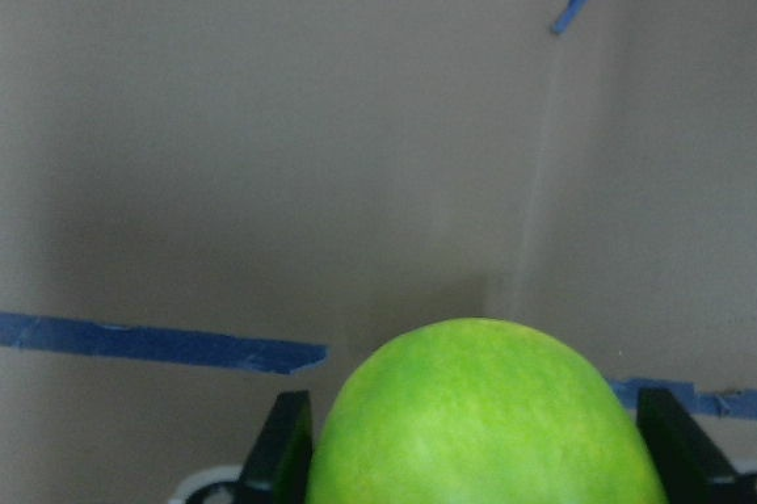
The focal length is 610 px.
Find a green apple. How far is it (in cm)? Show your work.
Location: (470, 411)
Opposite edges: (331, 410), (623, 410)
Span in the image = 623 - 331 = 292 px
Real span ≈ 7.0 cm
Depth = focal length × real span / span in the image = 610 × 7.0 / 292 = 14.6 cm
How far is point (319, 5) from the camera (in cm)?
15.8
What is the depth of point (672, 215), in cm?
17.3
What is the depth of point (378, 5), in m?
0.159
